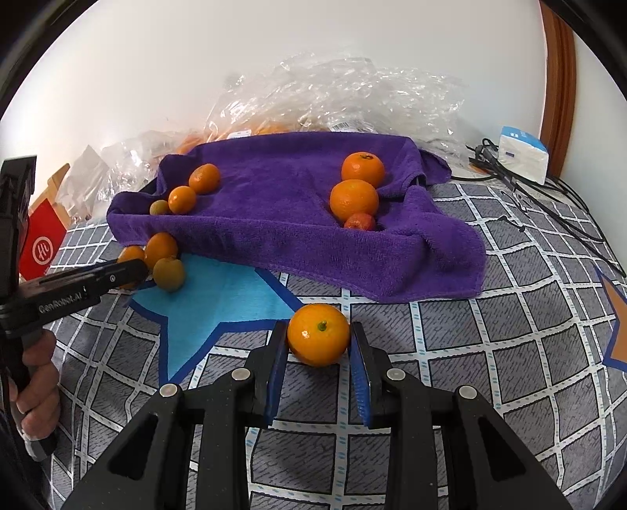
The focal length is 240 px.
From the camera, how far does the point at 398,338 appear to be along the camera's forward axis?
0.417 feet

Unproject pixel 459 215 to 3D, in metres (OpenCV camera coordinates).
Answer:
(0.134, -0.048, 0.196)

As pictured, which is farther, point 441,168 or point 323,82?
point 323,82

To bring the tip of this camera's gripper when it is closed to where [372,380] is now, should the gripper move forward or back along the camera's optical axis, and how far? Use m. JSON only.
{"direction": "back", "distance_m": 0.056}

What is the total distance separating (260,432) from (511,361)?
5.67 inches

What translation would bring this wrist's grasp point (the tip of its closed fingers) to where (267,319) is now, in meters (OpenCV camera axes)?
(-0.033, -0.004, 0.016)

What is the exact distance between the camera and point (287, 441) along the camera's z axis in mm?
92

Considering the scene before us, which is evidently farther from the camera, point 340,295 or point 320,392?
point 340,295

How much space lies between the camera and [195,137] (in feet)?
1.241

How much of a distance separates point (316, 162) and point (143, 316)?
25.6 cm

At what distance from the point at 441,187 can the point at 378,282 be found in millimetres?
163

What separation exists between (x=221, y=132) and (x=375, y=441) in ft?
1.544

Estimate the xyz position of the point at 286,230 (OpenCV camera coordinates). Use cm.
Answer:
(-2.0, -2.2, 14.6)

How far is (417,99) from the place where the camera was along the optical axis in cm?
29.0

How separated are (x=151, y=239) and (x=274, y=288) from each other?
12.3 centimetres

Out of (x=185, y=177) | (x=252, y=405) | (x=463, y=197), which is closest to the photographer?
(x=252, y=405)

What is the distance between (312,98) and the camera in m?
0.338

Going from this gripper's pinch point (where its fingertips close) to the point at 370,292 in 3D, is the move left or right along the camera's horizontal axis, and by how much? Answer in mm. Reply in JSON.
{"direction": "right", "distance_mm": 31}

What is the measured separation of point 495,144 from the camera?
1.178ft

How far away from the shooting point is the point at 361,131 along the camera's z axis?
0.980 ft

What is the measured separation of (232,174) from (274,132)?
0.367 feet

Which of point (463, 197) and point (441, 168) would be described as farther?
point (441, 168)

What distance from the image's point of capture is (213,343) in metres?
0.136

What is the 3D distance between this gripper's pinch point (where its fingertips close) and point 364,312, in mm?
31

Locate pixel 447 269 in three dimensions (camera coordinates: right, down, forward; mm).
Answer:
(80, 2, 134)

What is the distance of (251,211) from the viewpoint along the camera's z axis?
221 mm

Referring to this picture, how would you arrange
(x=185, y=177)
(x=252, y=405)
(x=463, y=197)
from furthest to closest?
(x=185, y=177), (x=463, y=197), (x=252, y=405)
